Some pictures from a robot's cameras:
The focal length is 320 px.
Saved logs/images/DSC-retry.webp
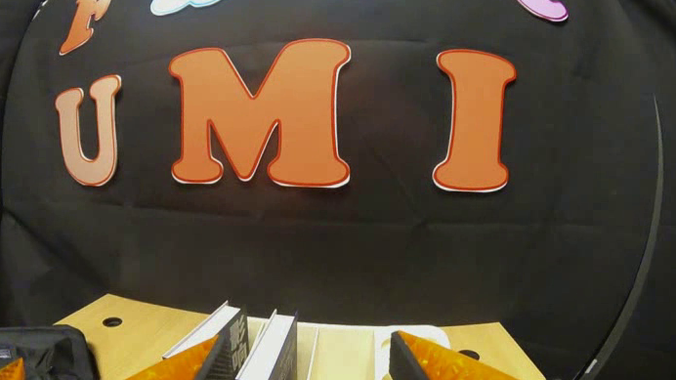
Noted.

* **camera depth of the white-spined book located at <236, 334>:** 35 centimeters
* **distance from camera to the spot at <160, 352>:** 50 centimeters
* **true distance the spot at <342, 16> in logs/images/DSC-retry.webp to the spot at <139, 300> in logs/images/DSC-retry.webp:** 95 centimeters
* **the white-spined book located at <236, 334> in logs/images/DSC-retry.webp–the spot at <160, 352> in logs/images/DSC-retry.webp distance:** 33 centimeters
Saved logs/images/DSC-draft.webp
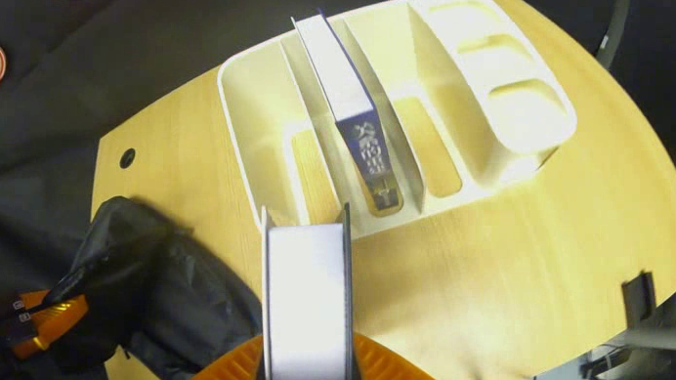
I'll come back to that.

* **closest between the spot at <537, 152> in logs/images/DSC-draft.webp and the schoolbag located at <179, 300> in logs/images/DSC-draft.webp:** the spot at <537, 152> in logs/images/DSC-draft.webp
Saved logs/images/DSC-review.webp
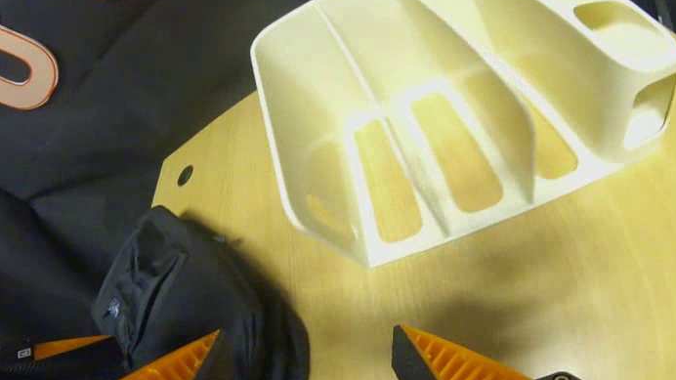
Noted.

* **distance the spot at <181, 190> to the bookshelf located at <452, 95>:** 56 centimeters
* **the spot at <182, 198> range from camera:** 59 centimeters
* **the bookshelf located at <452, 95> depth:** 34 centimeters
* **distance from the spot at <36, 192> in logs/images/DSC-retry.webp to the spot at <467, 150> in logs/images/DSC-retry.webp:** 118 centimeters
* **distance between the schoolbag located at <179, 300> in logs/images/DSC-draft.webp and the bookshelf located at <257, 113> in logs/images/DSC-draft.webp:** 34 centimeters
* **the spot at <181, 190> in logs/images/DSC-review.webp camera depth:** 62 centimeters
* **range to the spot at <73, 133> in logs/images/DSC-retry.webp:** 59 centimeters
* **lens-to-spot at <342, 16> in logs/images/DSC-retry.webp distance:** 50 centimeters
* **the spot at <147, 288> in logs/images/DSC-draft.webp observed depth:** 42 centimeters
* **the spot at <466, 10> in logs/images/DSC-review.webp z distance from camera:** 28 centimeters
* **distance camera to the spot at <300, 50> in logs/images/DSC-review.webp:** 31 centimeters
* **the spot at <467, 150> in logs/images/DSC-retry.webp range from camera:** 54 centimeters
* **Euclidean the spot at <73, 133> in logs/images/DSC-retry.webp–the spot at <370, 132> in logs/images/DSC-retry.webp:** 74 centimeters
